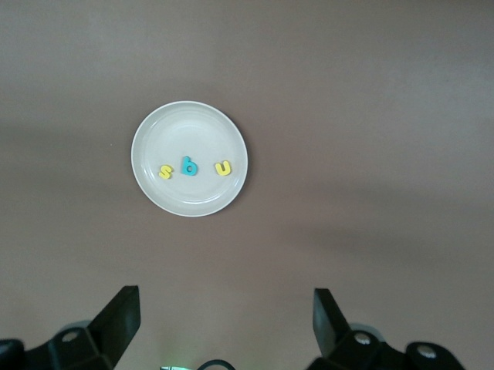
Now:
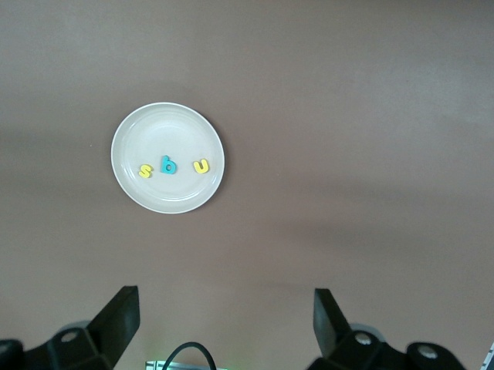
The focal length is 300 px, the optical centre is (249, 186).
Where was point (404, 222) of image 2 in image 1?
[439, 233]
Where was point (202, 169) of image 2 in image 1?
[224, 172]
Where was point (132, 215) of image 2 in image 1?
[150, 217]
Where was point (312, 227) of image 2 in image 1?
[338, 234]
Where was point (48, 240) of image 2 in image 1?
[66, 240]
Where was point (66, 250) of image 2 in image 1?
[84, 250]
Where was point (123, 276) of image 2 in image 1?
[140, 279]
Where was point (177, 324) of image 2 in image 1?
[193, 331]
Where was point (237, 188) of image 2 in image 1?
[260, 192]
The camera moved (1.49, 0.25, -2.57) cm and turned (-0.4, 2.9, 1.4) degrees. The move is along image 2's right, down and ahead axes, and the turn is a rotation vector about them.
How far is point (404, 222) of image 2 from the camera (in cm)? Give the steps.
Same point in image 1: (439, 233)
Lens distortion: small
With the camera's turn undone = (439, 233) rotated by (0.4, -2.9, -1.4) degrees = (419, 225)
Disparity in x = 419 - 404 = 15 px
Pixels from centre = 419 - 249 = 170 px
Depth = (focal length * move right - pixels from centre * move ahead) / disparity = (300 * 1.49 - 170 * (-2.57)) / 15 = (447 - (-436.9)) / 15 = 883.9 / 15 = 58.9 cm
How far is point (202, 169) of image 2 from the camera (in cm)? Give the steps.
Same point in image 1: (224, 172)
Lens distortion: small
With the camera's turn undone = (224, 172) rotated by (0.4, -2.9, -1.4) degrees = (208, 171)
Disparity in x = 208 - 202 = 6 px, too small to triangulate
Depth by eye ~ 54.7 cm
